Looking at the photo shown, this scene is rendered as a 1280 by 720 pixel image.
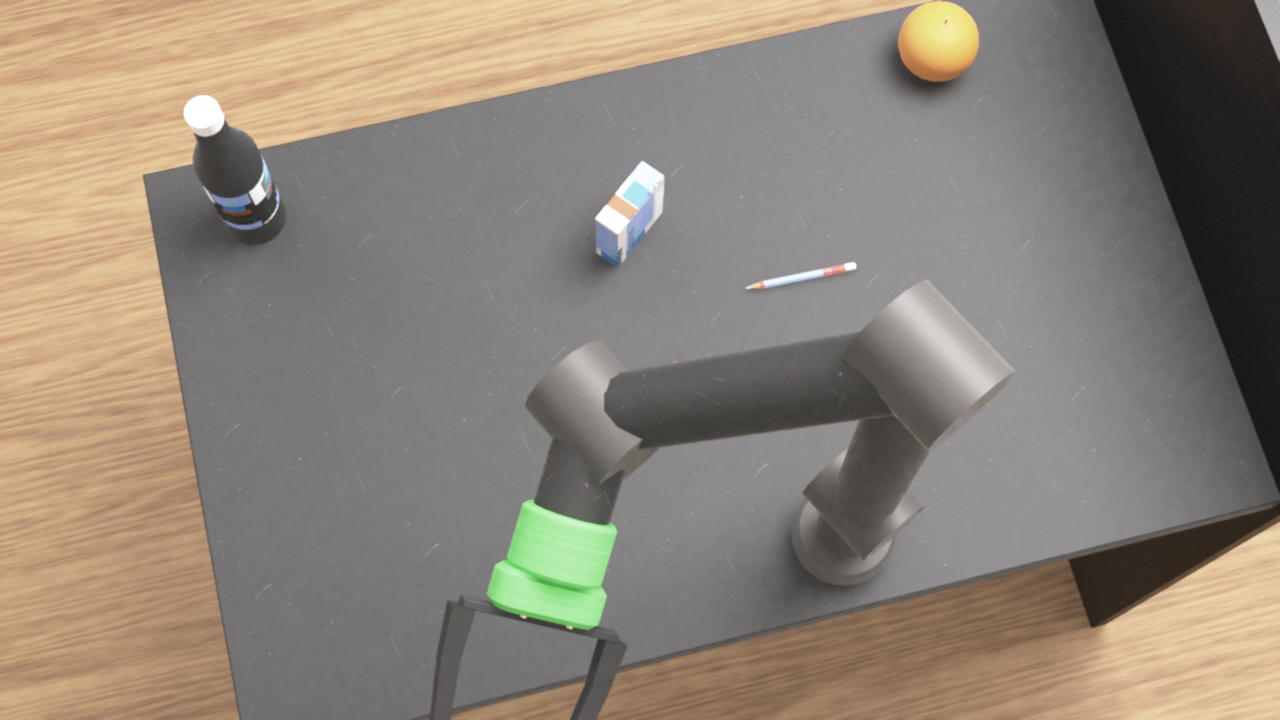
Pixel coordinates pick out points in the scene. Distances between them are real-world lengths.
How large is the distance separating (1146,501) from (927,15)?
516 millimetres

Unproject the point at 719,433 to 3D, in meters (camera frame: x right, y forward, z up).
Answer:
(0.051, 1.101, -0.047)

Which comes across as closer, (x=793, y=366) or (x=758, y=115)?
(x=793, y=366)

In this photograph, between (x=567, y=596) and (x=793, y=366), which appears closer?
(x=793, y=366)

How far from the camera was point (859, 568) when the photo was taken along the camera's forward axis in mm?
1544

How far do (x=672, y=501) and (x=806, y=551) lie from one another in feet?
0.448

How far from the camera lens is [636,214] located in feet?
5.248

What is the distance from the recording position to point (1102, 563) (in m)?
2.151

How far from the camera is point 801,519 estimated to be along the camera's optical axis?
1.557 m

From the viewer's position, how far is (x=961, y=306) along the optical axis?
5.449 ft

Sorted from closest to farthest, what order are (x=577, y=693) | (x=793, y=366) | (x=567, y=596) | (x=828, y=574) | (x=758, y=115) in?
(x=793, y=366) → (x=567, y=596) → (x=828, y=574) → (x=758, y=115) → (x=577, y=693)

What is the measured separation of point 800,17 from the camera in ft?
8.304

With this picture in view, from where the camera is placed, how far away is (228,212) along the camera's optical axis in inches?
62.78

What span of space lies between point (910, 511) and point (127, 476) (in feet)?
4.184

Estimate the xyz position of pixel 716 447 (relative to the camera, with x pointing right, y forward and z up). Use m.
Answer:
(0.072, 1.613, -0.083)

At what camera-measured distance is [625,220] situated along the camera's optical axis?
1588 mm

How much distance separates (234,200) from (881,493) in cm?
67.0
